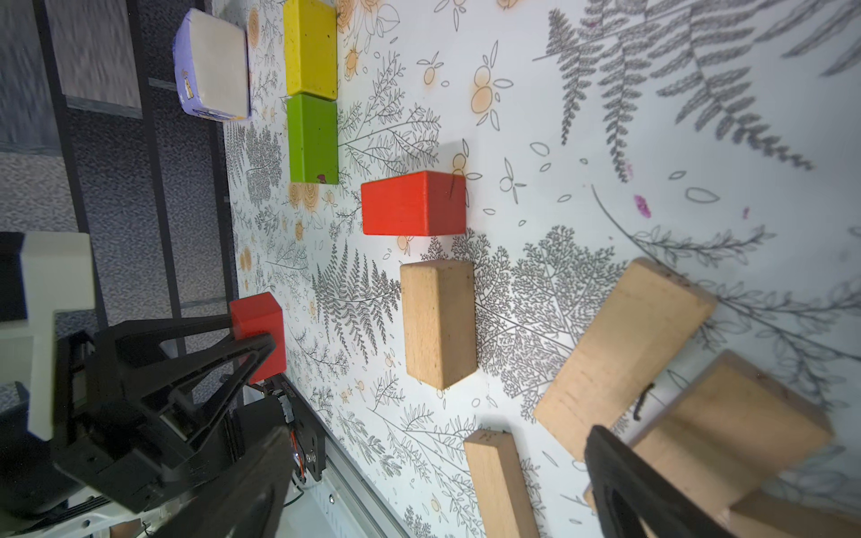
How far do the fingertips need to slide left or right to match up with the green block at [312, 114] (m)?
Left by 0.098 m
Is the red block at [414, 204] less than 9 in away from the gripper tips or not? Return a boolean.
True
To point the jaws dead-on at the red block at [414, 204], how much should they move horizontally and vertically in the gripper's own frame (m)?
Left by 0.011 m / up by 0.048 m
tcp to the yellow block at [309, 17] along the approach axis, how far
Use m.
0.211 m
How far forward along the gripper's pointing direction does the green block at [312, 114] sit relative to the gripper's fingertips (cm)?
19.8 cm
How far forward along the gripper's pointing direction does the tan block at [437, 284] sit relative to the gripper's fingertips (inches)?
2.6 in
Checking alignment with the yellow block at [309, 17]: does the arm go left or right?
Left
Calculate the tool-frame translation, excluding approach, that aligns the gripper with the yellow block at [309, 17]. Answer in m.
Left by 0.094 m / up by 0.144 m
